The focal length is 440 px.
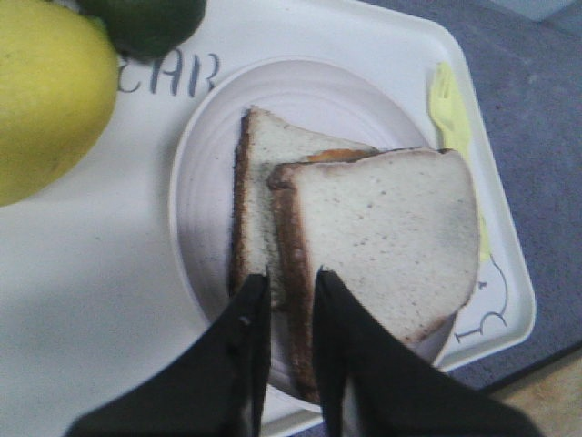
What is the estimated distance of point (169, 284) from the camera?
21.5cm

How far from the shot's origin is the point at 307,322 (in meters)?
0.203

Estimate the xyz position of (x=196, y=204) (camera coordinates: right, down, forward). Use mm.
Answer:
(-49, 3, 231)

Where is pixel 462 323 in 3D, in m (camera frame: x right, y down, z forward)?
(0.119, 0.088, 0.314)

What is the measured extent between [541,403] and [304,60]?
0.933ft

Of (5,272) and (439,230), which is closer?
(5,272)

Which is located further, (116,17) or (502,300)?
(502,300)

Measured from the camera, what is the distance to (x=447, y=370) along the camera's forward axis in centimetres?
28.1

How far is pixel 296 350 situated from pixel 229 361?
14.1 cm

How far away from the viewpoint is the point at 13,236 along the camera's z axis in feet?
0.614

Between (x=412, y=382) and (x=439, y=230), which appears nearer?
(x=412, y=382)

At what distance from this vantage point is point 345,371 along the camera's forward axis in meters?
0.078

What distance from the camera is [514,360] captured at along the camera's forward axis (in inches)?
13.23

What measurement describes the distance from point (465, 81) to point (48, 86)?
338 mm

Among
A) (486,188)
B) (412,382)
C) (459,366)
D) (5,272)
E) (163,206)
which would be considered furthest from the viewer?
(486,188)

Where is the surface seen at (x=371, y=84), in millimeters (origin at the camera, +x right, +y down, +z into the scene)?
(52, -74, 289)

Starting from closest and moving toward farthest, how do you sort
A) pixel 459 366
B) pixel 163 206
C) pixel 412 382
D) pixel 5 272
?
1. pixel 412 382
2. pixel 5 272
3. pixel 163 206
4. pixel 459 366

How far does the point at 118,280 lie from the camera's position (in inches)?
8.04

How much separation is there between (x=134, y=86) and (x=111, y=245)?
0.084m

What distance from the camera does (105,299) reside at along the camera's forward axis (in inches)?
7.86

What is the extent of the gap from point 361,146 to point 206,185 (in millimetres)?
101

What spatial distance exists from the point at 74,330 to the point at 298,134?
5.87 inches

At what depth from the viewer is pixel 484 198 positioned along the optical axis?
0.370m
